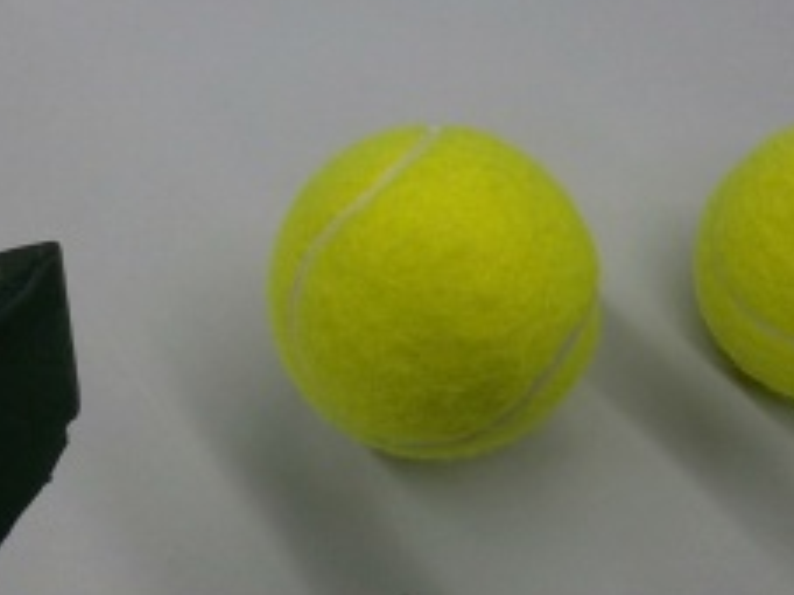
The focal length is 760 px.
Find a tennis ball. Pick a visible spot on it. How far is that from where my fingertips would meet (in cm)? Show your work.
Where the fingertips would meet: pixel (436, 267), depth ≈ 11.2 cm
Tennis ball: pixel (435, 267), depth ≈ 12.6 cm
Forward = object depth − fingertip depth = 12.6 − 11.2 = 1.4 cm
Right of the fingertips ≈ 0.1 cm
Down from the fingertips ≈ 0.1 cm
Straight-line distance = √(forward² + right² + down²) = √(1.4² + 0.1² + 0.1²) = 1.4 cm
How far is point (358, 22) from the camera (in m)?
0.251
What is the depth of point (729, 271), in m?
0.158
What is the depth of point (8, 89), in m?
0.229
